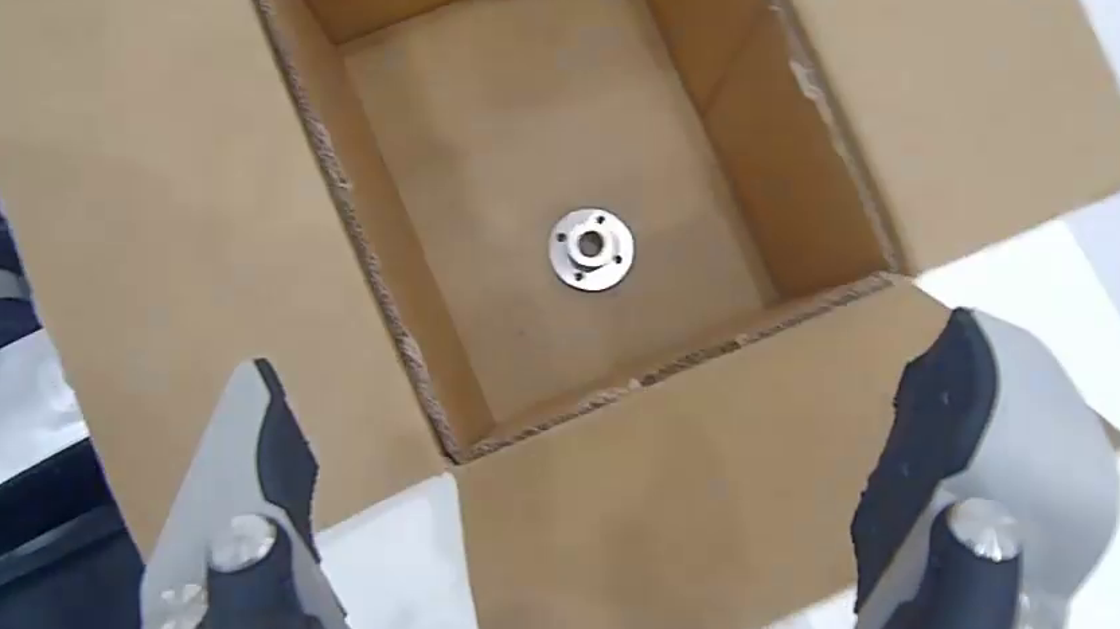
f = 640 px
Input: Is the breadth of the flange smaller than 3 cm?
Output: no
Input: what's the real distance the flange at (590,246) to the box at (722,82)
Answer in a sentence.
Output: My estimate is 13.7 cm.
